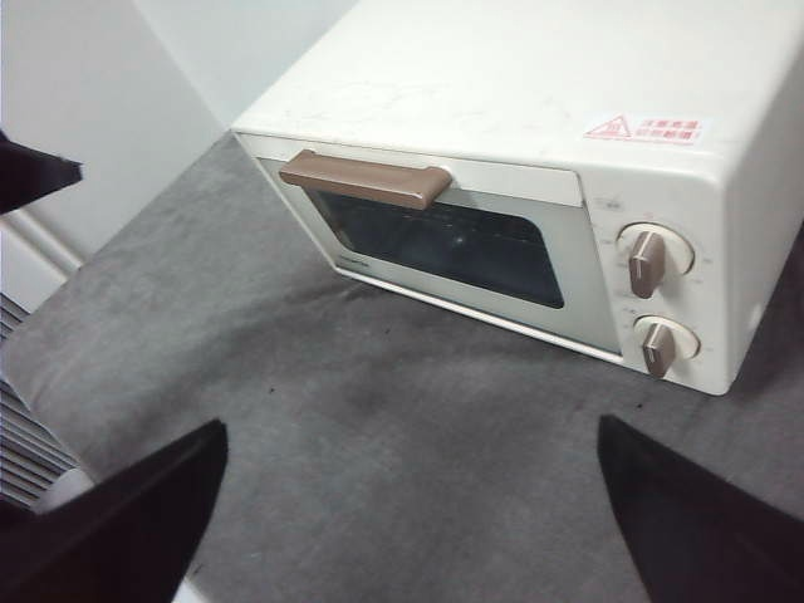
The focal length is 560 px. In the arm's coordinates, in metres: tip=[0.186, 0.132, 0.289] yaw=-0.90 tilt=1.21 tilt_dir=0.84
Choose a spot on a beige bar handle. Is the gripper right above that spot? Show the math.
Beige bar handle: pixel (408, 187)
Going straight down, the gripper lands: below the picture
Error right in the picture ≈ -0.032 m
Error up in the picture ≈ 0.211 m
Picture right, in the arm's axes = (cos(yaw), sin(yaw)) = (cos(-0.90), sin(-0.90)) = (0.622, -0.783)
Picture up, in the arm's axes = (-sin(yaw), cos(yaw)) = (0.783, 0.622)
Move = error right · picture right + error up · picture up = -0.032 · (0.622, -0.783) + 0.211 · (0.783, 0.622) = (0.145, 0.156) m
Goal = tip + move = (0.186, 0.132) + (0.145, 0.156) = (0.331, 0.288) m
Distance to move = √(0.145² + 0.156²) = 0.213 m
Lined up (within 0.02 m)? 0.213 ≥ 0.02, so no
